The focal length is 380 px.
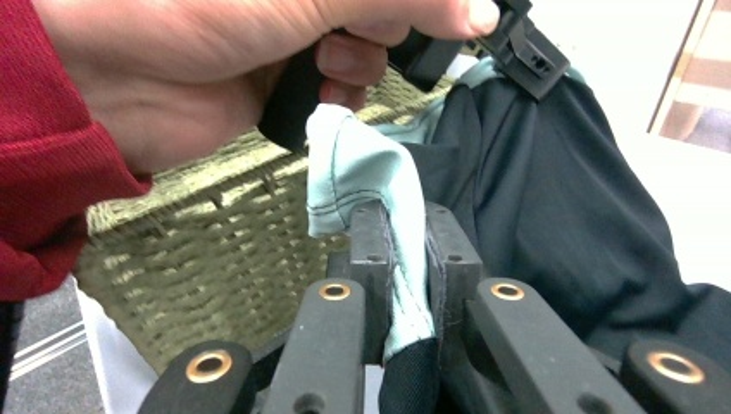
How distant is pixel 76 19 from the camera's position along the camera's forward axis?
0.283 ft

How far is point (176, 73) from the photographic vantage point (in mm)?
104

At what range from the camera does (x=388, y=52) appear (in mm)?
171

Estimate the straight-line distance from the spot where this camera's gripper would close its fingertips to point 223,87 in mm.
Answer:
75

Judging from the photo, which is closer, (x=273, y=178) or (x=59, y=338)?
(x=273, y=178)

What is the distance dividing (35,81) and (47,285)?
7.0cm

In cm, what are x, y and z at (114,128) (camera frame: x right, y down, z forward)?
(-7.1, -2.2, 10.6)

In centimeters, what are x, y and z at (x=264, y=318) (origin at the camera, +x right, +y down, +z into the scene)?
(-6.0, 6.7, 22.4)

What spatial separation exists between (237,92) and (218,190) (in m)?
0.051

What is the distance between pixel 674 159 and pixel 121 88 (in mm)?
513

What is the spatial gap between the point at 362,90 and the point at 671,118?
5.086 feet

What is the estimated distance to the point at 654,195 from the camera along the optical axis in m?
0.330

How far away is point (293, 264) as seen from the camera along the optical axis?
0.720 ft

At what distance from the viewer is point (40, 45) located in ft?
0.270

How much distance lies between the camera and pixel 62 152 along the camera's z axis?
0.092 meters

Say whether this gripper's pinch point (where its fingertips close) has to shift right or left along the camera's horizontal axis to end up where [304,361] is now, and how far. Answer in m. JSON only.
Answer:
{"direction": "left", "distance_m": 0.017}

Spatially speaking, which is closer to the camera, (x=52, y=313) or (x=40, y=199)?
(x=40, y=199)

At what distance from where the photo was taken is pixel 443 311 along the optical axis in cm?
7.7

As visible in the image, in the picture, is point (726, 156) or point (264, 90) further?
point (726, 156)

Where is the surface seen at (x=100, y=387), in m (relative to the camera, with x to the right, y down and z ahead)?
(-0.157, 0.108, 0.221)

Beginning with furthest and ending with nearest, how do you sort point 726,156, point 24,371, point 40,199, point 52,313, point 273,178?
point 52,313 → point 24,371 → point 726,156 → point 273,178 → point 40,199

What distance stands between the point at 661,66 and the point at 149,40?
150.2 centimetres

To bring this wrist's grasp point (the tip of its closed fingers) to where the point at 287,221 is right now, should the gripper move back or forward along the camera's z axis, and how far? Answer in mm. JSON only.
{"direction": "forward", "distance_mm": 89}

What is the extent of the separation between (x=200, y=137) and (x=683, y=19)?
4.783 feet

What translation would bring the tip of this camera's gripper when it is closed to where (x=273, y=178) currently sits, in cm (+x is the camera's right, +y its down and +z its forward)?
(-5.4, -2.0, 7.2)

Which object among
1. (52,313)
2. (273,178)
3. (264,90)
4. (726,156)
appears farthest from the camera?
(52,313)

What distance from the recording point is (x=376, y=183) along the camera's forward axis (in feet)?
0.336
